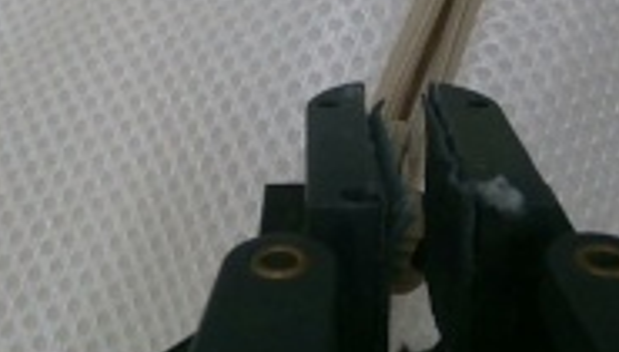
Distance from camera to the surface at <15, 82>: does it exceed 240 mm? Write 1 for yes and 0 for no.
0
From where the camera sits, does the surface at <212, 122> lie nearer than the surface at <249, 303>? Write 1 for yes and 0 for no.
0
I want to know how far the surface at <132, 243> is from the surface at <543, 102>. [millimetres]
about 89 mm
How far off is the surface at <356, 5> from the surface at <212, 122> in millimetres?
about 41 mm
I'd like the distance from the camera to the surface at <132, 243>. [millimetres]
about 147 mm
Estimate how far from the lens the surface at <577, 15> is. [millimetres]
about 155 mm
What distance is the surface at <356, 5> from the camera at in millimetres?
about 157 mm
